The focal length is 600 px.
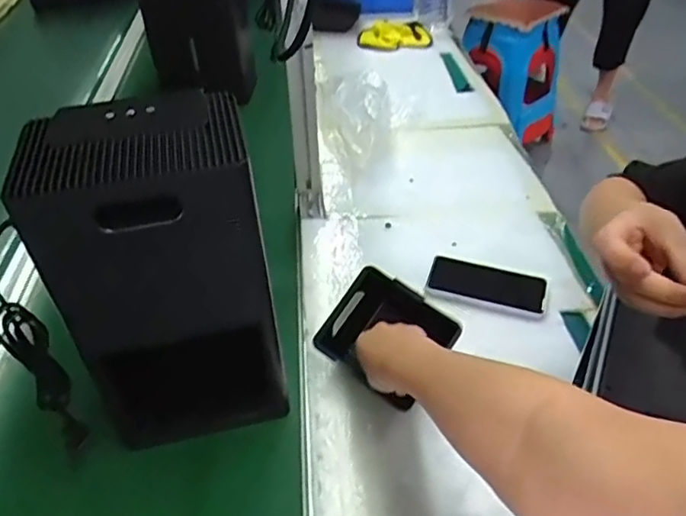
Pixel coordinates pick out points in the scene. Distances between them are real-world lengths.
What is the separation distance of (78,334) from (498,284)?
565 mm

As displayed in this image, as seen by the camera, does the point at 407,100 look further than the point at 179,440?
Yes

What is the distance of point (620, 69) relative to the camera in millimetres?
2203

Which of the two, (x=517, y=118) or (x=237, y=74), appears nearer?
(x=237, y=74)

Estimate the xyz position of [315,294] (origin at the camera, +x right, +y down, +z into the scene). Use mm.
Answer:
(-38, 50, 839)

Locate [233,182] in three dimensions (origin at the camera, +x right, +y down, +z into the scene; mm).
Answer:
(-90, -63, 499)

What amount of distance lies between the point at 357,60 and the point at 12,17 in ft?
3.388

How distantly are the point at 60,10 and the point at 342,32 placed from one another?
36.63 inches

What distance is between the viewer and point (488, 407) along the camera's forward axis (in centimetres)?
37.9

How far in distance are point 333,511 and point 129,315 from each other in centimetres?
27.8

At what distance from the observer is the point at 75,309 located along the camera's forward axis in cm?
53.1

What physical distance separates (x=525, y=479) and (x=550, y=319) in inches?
20.69

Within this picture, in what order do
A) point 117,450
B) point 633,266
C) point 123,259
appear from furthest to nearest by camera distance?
point 117,450 → point 123,259 → point 633,266

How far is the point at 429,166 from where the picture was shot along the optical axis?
1.054 m

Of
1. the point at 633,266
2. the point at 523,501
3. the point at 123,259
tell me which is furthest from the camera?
the point at 123,259

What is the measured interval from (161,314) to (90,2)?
1.683 meters

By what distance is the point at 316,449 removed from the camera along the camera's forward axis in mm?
657

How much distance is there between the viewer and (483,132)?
115.0 centimetres

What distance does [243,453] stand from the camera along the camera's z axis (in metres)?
0.683

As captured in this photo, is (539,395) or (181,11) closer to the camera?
(539,395)

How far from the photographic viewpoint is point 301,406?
717 millimetres

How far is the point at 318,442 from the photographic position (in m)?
0.660

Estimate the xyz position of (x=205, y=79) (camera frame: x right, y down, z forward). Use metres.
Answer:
(-0.289, -0.373, 1.269)
